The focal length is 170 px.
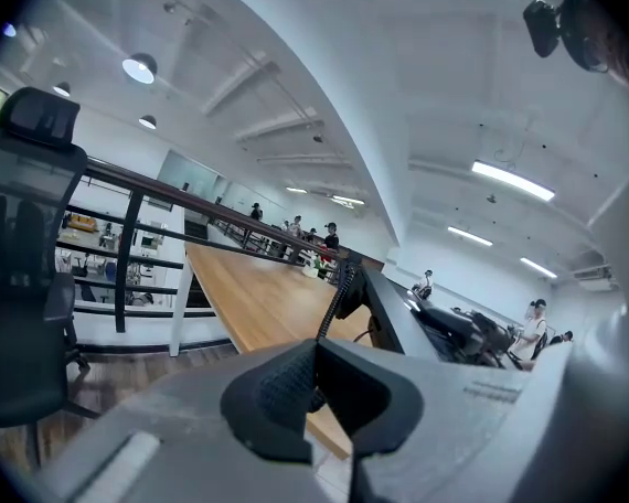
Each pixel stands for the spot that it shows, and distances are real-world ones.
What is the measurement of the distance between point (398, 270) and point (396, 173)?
137.26 inches

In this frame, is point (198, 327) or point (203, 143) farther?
point (203, 143)

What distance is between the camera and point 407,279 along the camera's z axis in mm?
5103

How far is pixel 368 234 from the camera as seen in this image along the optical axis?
19.773 feet

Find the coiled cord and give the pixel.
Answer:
(333, 306)

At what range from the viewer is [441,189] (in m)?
3.40

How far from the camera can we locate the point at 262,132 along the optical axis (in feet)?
14.50

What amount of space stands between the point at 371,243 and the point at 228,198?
5.79 meters

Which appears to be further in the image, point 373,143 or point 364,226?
point 364,226

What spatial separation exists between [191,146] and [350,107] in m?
6.13

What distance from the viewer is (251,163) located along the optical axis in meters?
6.42

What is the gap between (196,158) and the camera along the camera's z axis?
4.82 m

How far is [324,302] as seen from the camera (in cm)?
85.1

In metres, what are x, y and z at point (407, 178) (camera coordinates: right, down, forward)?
(2.188, -1.726, 3.478)

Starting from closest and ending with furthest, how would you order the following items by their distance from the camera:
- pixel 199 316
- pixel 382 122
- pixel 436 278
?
pixel 199 316
pixel 382 122
pixel 436 278

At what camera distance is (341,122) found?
1337 millimetres

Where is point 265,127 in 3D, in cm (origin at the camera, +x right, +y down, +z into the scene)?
(-140.4, -362.4, 411.7)

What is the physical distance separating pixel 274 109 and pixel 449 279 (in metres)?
6.91
